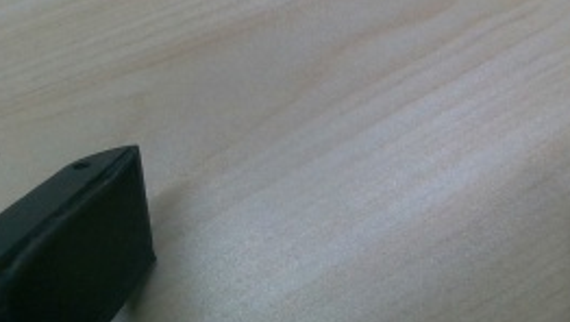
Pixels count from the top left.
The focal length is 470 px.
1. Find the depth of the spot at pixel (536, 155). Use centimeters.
Maybe 12.7 cm.
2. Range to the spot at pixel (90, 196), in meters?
It's roughly 0.077 m from the lens.
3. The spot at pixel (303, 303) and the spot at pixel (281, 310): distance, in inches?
Around 0.2 in.
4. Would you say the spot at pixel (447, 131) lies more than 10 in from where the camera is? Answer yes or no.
no
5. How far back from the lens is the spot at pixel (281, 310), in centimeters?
About 12.0 cm.
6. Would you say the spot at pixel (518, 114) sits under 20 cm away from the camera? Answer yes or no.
yes
